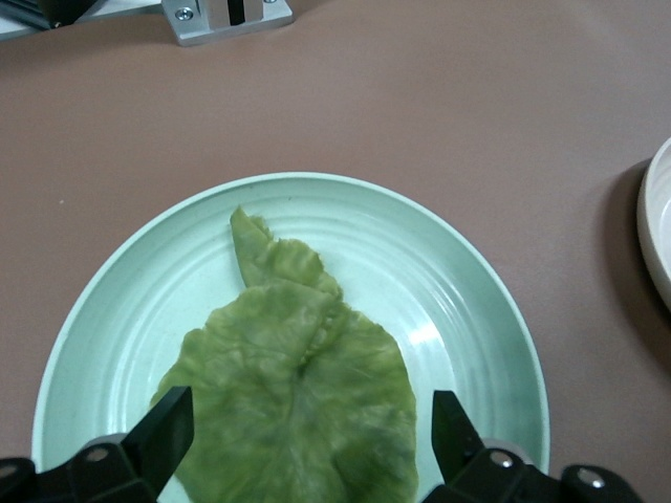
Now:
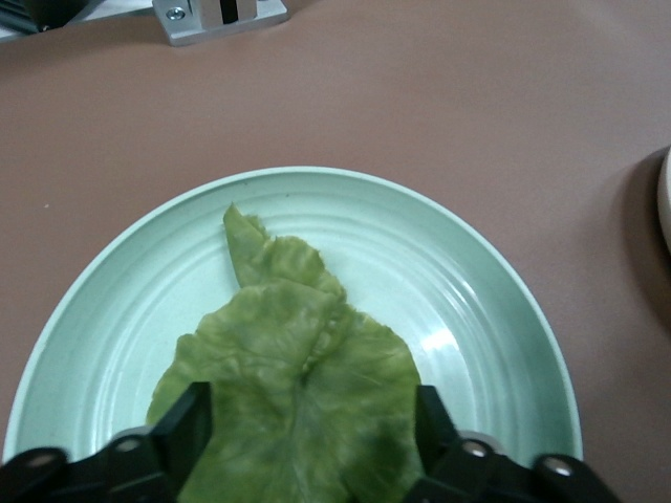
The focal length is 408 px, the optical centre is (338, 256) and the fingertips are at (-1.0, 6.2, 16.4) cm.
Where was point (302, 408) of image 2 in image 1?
[299, 397]
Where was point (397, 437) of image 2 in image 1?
[385, 425]
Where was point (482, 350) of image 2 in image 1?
[466, 348]
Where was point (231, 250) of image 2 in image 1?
[236, 250]
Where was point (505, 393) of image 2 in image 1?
[485, 388]
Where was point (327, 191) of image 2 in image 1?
[327, 196]
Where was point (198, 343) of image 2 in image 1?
[205, 336]
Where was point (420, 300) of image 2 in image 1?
[411, 300]
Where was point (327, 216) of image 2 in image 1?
[327, 219]
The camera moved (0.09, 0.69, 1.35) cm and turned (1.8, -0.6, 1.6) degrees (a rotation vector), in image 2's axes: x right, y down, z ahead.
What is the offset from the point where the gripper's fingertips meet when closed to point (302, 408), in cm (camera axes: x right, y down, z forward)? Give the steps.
In image 1: (299, 397)
Lens distortion: small
Corrected for the turn = (299, 397) rotated by (-1.8, 0.6, -1.6) degrees = (307, 412)
Disparity in x = 307 - 302 = 5 px, too small to triangulate
Depth by eye ~ 15.3 cm
Right of the camera = (x - centre x) * depth / focal length = (302 - 338) * 15.3 / 408 = -1.4 cm
Down from the camera = (y - centre y) * depth / focal length = (408 - 256) * 15.3 / 408 = 5.7 cm
Offset = (right, down, depth) - fingertips = (-1.4, 5.7, 15.3) - (-1.0, 6.2, 16.4) = (-0.4, -0.5, -1.1) cm
Would closing now pinch that exact spot? yes
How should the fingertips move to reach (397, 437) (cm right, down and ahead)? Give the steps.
In image 1: (385, 425)
Lens distortion: small
Corrected for the turn = (385, 425) rotated by (-1.8, 0.6, -1.6) degrees = (395, 439)
Disparity in x = 395 - 397 = -2 px, too small to triangulate
Depth by eye ~ 15.1 cm
Right of the camera = (x - centre x) * depth / focal length = (397 - 338) * 15.1 / 408 = 2.2 cm
Down from the camera = (y - centre y) * depth / focal length = (437 - 256) * 15.1 / 408 = 6.7 cm
Offset = (right, down, depth) - fingertips = (2.2, 6.7, 15.1) - (-1.0, 6.2, 16.4) = (3.2, 0.5, -1.3) cm
Would closing now pinch that exact spot? maybe
